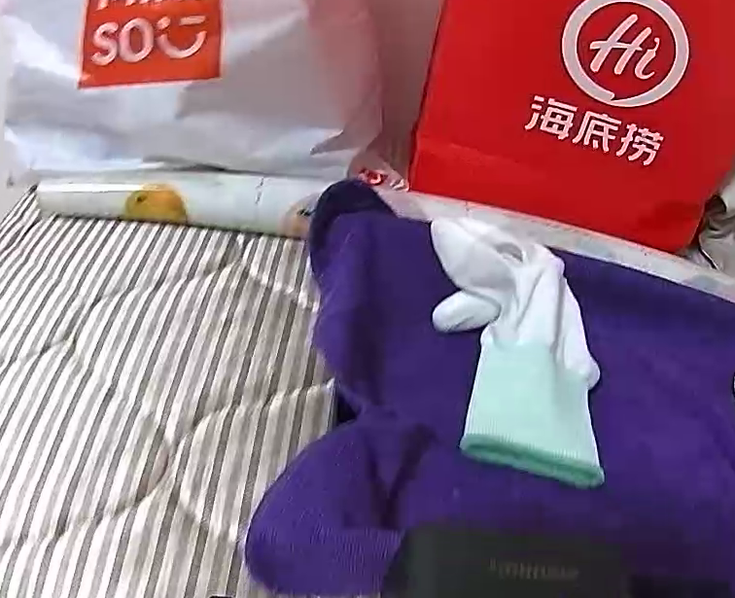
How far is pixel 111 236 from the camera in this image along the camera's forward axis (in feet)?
1.173

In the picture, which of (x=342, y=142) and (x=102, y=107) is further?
(x=342, y=142)

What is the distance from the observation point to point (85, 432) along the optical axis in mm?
250

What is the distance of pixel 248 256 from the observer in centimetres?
36.3

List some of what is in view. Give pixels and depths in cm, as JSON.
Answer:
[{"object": "red bag", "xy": [609, 54], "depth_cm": 34.4}, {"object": "white-and-mint glove", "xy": [526, 366], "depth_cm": 27.8}, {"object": "striped bed", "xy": [35, 463], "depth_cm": 23.3}, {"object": "purple sweater", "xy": [671, 446], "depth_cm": 29.1}]

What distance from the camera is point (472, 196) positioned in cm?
42.6

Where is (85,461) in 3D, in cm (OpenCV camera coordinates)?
(-12.7, 6.6, 23.9)

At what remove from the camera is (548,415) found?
0.268 meters

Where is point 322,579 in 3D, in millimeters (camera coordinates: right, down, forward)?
(-17, 101, 200)

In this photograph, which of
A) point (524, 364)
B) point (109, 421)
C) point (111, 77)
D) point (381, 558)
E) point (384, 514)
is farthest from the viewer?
point (111, 77)

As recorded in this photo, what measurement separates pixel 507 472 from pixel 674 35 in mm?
298

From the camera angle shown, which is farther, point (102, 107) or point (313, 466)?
point (102, 107)

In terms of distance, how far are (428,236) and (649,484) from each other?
0.595ft

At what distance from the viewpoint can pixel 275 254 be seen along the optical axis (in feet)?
1.198

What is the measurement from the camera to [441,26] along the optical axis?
13.97 inches

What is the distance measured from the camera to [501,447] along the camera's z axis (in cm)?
25.8

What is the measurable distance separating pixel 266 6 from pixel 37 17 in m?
0.150

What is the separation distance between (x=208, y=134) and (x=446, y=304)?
171 mm
